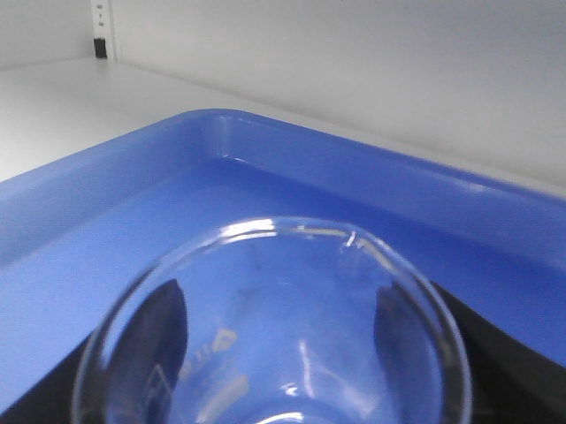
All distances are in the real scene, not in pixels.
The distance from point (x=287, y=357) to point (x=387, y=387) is 28mm.
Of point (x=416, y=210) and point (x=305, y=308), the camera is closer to point (x=305, y=308).
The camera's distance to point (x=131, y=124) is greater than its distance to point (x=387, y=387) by 281mm.
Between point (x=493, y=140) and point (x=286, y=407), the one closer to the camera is point (x=286, y=407).
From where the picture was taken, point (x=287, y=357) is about 116mm away.
